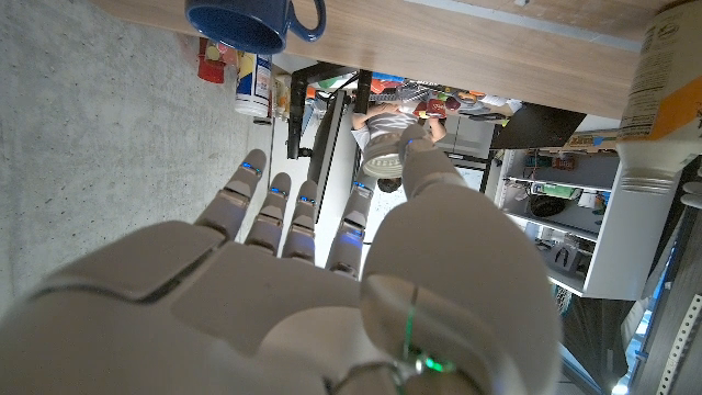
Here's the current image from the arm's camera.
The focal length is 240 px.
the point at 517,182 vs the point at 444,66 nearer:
the point at 444,66
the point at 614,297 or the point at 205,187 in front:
the point at 205,187
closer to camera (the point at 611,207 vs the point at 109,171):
the point at 109,171
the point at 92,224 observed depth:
49.8 centimetres
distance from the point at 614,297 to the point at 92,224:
258.0 centimetres
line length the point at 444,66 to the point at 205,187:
94.4 centimetres
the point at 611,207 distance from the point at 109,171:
226.8 centimetres
